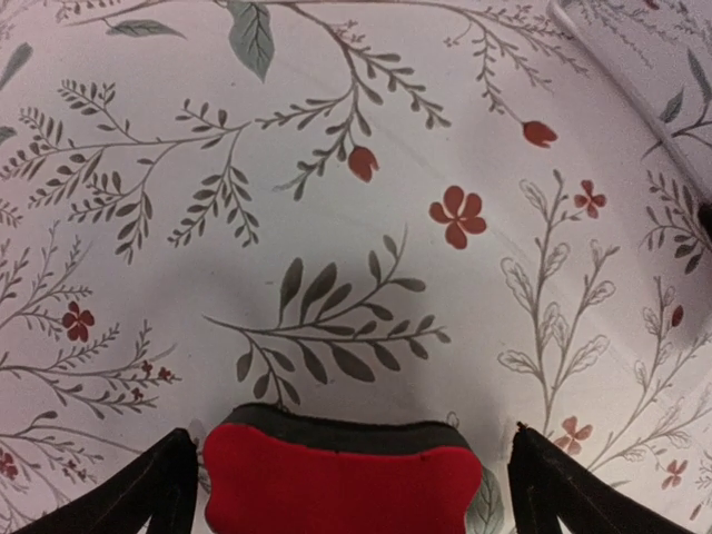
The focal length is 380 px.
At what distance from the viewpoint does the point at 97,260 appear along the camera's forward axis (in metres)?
0.106

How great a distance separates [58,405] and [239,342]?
81 mm

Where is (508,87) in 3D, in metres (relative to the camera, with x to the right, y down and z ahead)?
(0.050, -0.056, 0.106)

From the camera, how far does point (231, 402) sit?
102mm

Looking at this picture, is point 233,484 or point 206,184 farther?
point 206,184

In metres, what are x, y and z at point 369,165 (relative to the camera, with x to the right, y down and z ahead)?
(0.005, -0.027, 0.105)

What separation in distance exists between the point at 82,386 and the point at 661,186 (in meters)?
0.214

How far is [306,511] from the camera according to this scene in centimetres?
7.9

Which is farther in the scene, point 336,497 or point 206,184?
point 206,184

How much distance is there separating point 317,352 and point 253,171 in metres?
0.055

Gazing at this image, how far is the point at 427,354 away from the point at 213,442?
61mm

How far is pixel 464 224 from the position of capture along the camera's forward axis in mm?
103

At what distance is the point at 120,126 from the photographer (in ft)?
0.357

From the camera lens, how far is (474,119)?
0.105m

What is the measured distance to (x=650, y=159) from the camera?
0.103 meters

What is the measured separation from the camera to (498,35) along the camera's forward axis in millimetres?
107

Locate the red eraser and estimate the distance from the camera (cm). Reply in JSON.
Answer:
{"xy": [339, 494], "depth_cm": 7.9}
